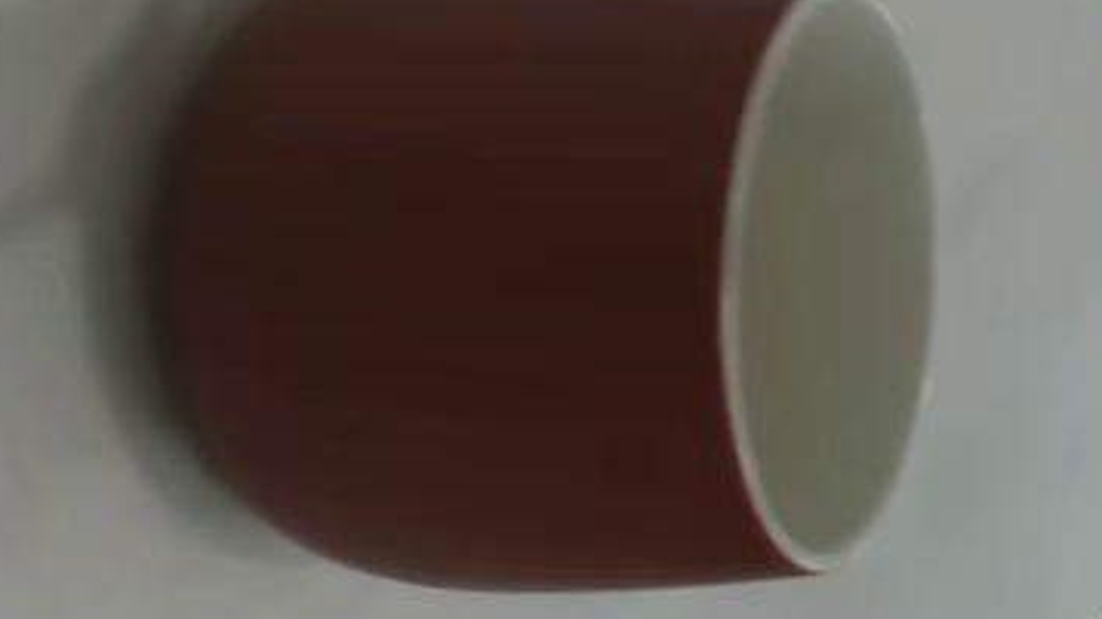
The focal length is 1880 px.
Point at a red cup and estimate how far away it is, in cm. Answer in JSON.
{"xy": [549, 229], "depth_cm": 22.2}
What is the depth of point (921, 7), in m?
0.522
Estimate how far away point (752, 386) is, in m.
0.272
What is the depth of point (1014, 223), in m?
0.618
